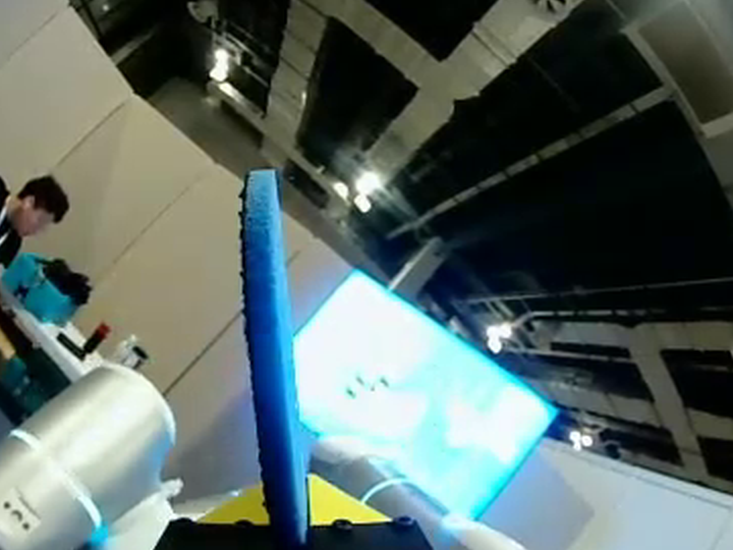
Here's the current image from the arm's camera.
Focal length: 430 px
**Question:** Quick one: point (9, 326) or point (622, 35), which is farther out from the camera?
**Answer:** Point (622, 35) sits farther back.

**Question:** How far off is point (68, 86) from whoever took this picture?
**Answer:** Roughly 1.89 m.

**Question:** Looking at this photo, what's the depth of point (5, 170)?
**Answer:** That's 1.79 m.

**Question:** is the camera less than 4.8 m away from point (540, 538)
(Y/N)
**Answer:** Y

